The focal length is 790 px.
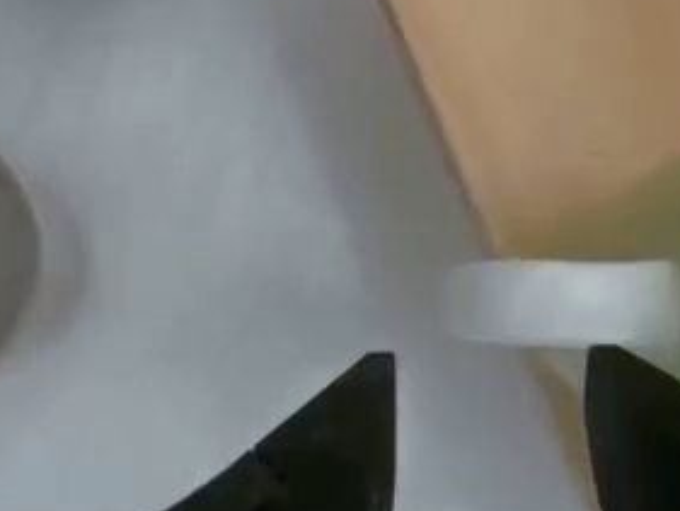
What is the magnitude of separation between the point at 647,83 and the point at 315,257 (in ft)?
0.602

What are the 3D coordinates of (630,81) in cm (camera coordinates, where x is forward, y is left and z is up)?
(22.9, -8.8, 5.3)

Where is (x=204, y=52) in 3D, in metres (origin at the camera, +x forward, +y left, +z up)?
(0.370, 0.062, 0.095)

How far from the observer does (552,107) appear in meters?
0.227

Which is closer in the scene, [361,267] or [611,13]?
[611,13]

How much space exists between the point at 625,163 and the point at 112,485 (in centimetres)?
26.3

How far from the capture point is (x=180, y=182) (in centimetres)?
36.8

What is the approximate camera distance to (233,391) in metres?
0.366

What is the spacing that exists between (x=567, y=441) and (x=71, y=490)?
23.0 cm

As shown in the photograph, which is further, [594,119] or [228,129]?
[228,129]

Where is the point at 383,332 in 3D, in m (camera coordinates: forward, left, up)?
(0.373, -0.022, -0.037)

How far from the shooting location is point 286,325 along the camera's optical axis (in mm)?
369

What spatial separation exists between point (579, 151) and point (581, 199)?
14 millimetres

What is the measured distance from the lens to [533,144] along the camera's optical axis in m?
0.226

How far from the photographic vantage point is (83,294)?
36.3 centimetres

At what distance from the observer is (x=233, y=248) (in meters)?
0.369

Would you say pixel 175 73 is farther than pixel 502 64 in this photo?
Yes

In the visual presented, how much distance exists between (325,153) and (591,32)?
0.167 meters

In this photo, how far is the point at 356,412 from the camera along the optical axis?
0.273 feet

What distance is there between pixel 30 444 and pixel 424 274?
0.631 ft

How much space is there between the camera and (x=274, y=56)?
0.373 m
